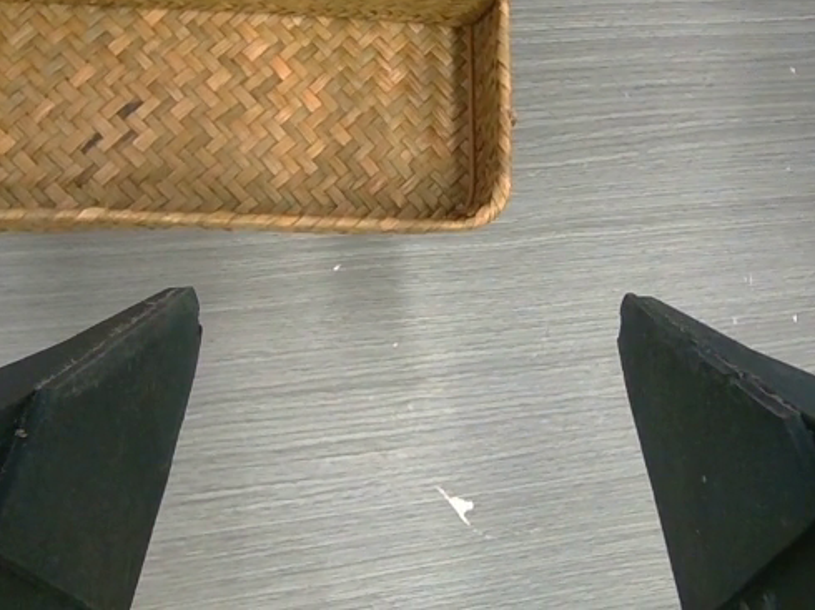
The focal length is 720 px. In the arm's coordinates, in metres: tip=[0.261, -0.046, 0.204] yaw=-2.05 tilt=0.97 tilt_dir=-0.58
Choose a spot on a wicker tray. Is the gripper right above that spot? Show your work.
Wicker tray: pixel (83, 82)
Going straight down, the gripper lands at: (349, 290)
Gap right in the picture: about -0.122 m
Gap up in the picture: about 0.093 m
Picture right, in the arm's axes = (cos(yaw), sin(yaw)) = (cos(-2.05), sin(-2.05)) = (-0.461, -0.887)
Picture up, in the arm's axes = (-sin(yaw), cos(yaw)) = (0.887, -0.461)
Move = gap right * picture right + gap up * picture up = -0.122 * (-0.461, -0.887) + 0.093 * (0.887, -0.461) = (0.139, 0.065) m
Goal = tip + move = (0.261, -0.046) + (0.139, 0.065) = (0.400, 0.019) m
Length of the move = sqrt(0.139^2 + 0.065^2) = 0.153 m
Lined up (within 0.02 m)? 0.153 >= 0.02, so no
